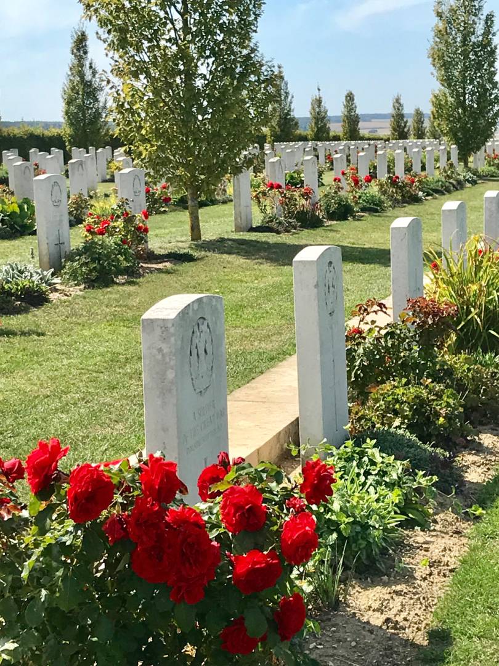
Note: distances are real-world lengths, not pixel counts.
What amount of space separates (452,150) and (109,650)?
33.8 metres

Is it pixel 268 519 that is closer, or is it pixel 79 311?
pixel 268 519

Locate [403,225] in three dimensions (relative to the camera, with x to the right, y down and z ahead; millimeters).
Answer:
(1233, -859, 7430)

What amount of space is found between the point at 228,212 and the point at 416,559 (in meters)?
18.5

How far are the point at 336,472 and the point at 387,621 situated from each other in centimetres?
127

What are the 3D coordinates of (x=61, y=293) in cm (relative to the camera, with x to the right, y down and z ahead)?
(-236, -49, 1169)

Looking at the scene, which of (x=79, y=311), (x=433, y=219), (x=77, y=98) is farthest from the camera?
(x=77, y=98)

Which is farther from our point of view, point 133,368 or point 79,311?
point 79,311

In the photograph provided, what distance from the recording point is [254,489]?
2846mm

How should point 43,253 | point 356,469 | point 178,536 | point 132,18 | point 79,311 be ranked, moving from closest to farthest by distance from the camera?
point 178,536 → point 356,469 → point 79,311 → point 43,253 → point 132,18

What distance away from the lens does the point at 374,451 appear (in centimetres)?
517

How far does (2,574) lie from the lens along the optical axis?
2680 millimetres

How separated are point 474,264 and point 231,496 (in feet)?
18.2

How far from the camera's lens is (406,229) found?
293 inches

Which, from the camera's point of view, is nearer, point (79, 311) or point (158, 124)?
point (79, 311)

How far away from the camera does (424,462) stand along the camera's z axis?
215 inches

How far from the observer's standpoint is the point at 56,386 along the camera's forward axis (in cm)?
746

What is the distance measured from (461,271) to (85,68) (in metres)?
31.4

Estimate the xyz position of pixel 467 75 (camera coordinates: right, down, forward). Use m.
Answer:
(8.19, -9.65, 34.88)

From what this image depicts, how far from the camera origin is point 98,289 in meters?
12.0

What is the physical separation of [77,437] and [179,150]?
34.9 feet

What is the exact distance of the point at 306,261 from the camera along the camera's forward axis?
5379 mm

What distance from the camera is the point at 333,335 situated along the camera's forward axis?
18.8 ft
